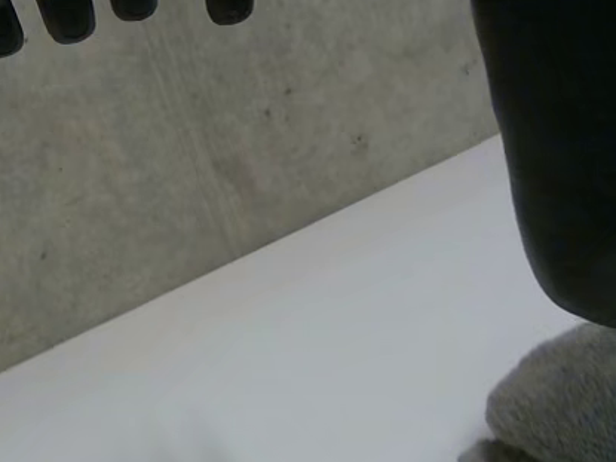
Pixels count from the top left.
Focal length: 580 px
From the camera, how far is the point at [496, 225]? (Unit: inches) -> Depth: 25.0 in.
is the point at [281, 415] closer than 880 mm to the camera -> Yes
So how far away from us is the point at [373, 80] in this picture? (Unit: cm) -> 78.0 cm or so.
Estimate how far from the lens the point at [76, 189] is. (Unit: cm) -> I'd say 62.3 cm.
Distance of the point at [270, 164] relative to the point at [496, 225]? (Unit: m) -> approx 0.272 m
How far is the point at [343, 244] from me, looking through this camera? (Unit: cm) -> Roughly 68.1 cm from the viewpoint.
